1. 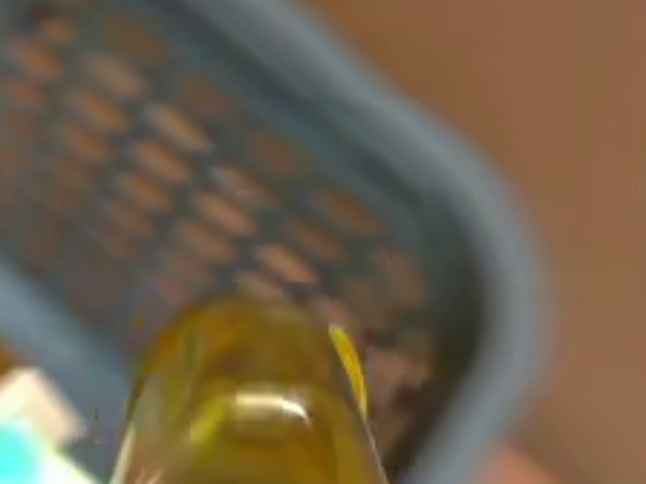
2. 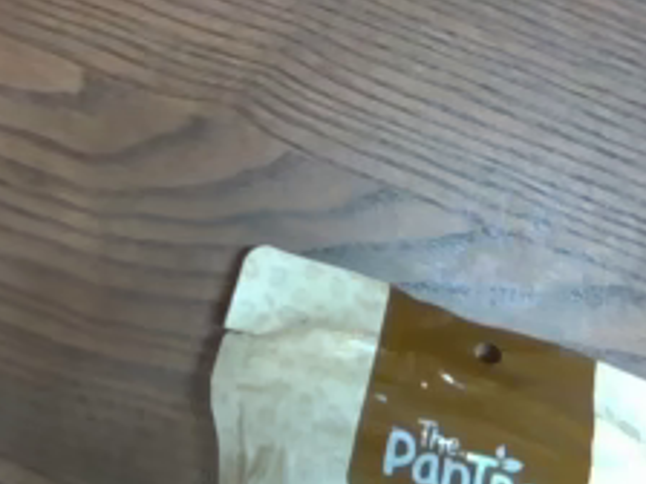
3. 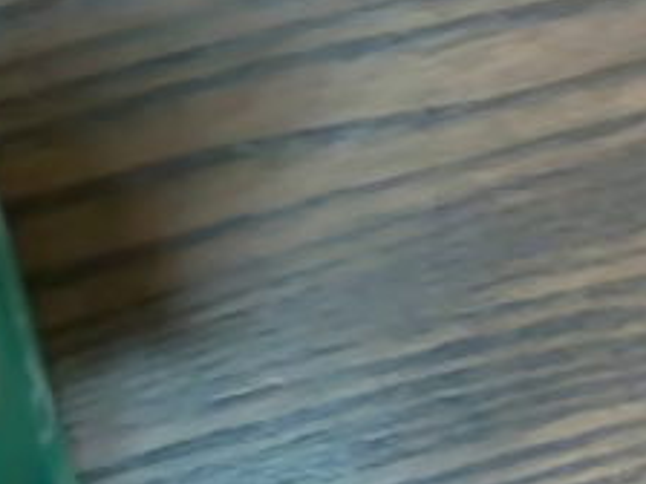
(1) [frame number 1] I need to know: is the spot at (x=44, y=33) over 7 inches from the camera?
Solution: yes
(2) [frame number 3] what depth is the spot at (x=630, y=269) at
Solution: 5.4 inches, roughly.
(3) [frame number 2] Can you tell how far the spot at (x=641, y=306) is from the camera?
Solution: Roughly 11.7 inches.
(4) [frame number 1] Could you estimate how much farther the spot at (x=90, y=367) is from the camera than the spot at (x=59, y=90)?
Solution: by 4.5 inches
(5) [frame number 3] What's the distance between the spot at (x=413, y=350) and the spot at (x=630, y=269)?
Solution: That's roughly 1.3 inches.
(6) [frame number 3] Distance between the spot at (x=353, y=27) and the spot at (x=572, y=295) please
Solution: That's roughly 1.9 inches.
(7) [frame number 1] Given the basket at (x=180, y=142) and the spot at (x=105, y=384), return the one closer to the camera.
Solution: The basket at (x=180, y=142), by the look of it.
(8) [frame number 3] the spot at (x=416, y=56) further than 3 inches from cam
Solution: yes
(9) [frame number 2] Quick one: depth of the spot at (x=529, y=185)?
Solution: Roughly 11.7 inches from the viewpoint.
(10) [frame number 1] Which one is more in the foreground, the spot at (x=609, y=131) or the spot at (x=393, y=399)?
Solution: The nearer one is the spot at (x=393, y=399).
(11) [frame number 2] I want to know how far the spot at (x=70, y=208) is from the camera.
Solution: Looks like 11.2 inches.
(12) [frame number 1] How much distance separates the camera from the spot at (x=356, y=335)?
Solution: I'd say 15.3 inches.
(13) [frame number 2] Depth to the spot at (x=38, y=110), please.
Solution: Looks like 11.3 inches.
